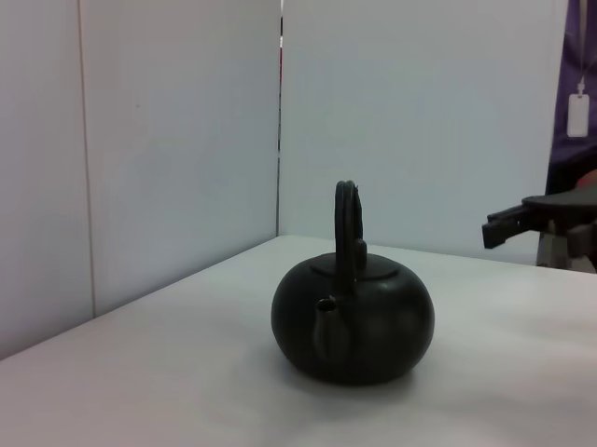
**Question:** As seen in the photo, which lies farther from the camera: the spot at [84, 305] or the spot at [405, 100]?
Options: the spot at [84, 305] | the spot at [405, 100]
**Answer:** the spot at [405, 100]

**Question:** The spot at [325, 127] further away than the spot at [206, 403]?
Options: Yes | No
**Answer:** Yes

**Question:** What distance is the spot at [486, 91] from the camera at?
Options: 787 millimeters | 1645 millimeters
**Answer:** 787 millimeters

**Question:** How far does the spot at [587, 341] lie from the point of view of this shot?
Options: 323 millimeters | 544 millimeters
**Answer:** 544 millimeters

